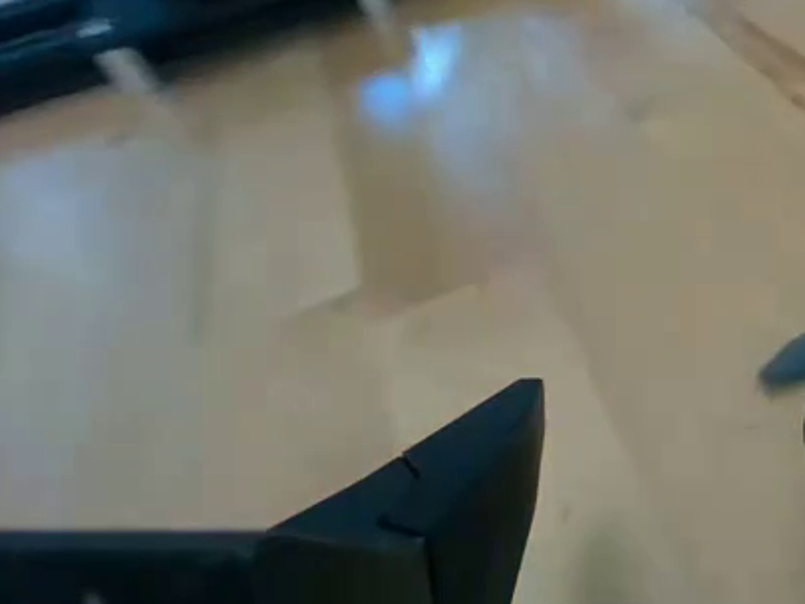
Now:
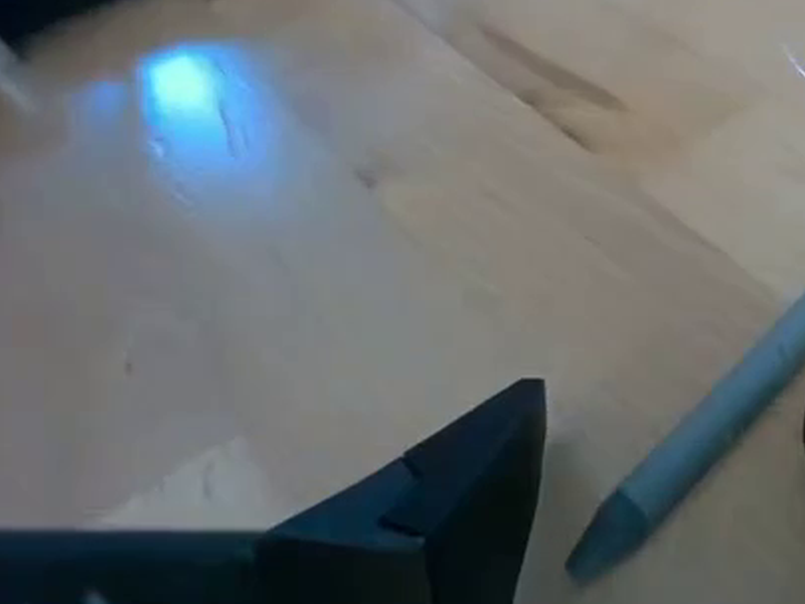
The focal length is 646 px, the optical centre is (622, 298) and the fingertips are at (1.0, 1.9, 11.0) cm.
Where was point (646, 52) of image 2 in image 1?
out of view
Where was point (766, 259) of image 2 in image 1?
out of view
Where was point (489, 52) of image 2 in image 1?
[738, 34]
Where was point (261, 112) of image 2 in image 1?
[557, 59]
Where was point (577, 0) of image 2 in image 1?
out of view
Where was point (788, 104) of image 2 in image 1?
out of view
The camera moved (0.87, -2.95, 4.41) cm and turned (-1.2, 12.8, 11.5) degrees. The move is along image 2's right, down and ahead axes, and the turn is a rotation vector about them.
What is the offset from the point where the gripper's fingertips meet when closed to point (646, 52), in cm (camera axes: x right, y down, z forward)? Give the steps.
Same point in image 1: out of view, so can't triangulate
Depth: about 18.0 cm
Right of the camera = (x - centre x) * depth / focal length = (646 - 622) * 18.0 / 646 = 0.7 cm
Down from the camera = (y - centre y) * depth / focal length = (52 - 298) * 18.0 / 646 = -6.9 cm
From the fingertips = (right, down, depth) - fingertips = (0.7, -6.9, 18.0) - (1.0, 1.9, 11.0) = (-0.3, -8.8, 7.0) cm
Between the fingers? no
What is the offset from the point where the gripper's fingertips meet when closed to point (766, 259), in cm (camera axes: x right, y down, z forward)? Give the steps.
Same point in image 1: out of view, so can't triangulate
Depth: about 13.2 cm
Right of the camera = (x - centre x) * depth / focal length = (766 - 622) * 13.2 / 646 = 2.9 cm
Down from the camera = (y - centre y) * depth / focal length = (259 - 298) * 13.2 / 646 = -0.8 cm
From the fingertips = (right, down, depth) - fingertips = (2.9, -0.8, 13.2) - (1.0, 1.9, 11.0) = (1.9, -2.7, 2.2) cm
Between the fingers? no
